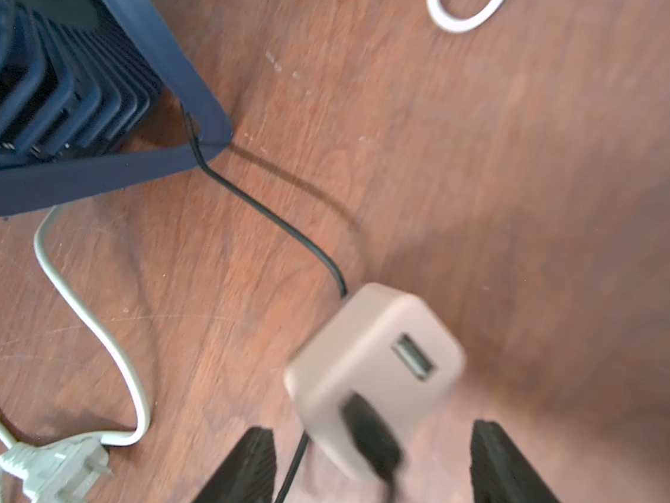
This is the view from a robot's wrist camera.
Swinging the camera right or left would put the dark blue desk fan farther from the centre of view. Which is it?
Right.

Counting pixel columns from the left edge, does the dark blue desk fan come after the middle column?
No.

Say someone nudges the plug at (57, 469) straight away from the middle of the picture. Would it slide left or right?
Left.

